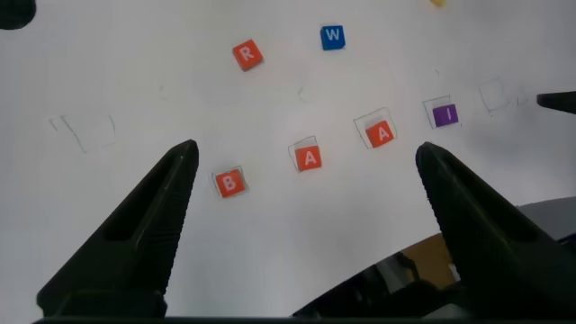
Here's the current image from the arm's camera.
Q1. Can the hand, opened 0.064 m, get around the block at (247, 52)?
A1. Yep

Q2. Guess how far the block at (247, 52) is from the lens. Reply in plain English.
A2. The block at (247, 52) sits 0.383 m from the camera.

